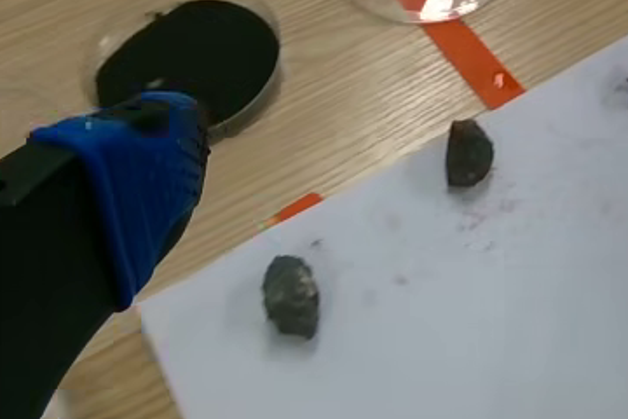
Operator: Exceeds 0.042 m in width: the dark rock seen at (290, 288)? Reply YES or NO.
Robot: NO.
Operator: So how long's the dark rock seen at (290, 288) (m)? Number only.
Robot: 0.027
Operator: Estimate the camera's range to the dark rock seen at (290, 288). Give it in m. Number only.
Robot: 0.239
